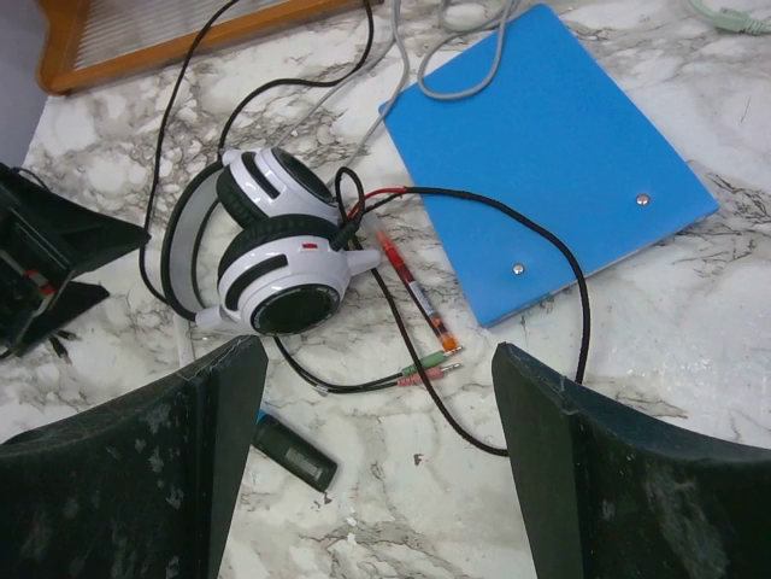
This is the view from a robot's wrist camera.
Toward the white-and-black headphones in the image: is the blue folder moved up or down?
Down
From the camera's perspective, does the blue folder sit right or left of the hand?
Right
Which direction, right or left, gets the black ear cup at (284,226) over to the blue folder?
Right
